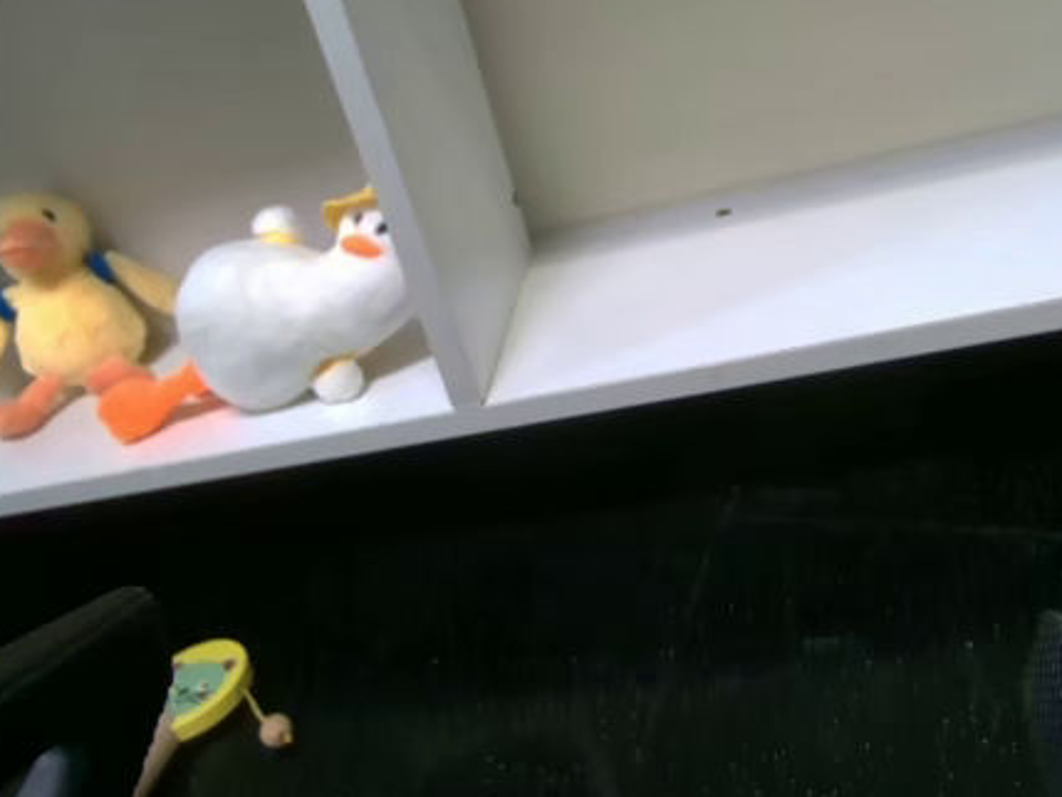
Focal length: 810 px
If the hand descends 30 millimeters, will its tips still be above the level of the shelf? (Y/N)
Y.
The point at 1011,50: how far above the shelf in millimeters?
40 millimeters.
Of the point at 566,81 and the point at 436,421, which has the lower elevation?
The point at 436,421.
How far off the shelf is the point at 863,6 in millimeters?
81 millimeters.
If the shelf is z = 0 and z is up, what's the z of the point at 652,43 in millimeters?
90 millimeters.
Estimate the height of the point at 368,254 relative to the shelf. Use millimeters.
59 millimeters.
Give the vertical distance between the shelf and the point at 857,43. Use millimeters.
63 millimeters.
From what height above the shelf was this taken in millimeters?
151 millimeters.
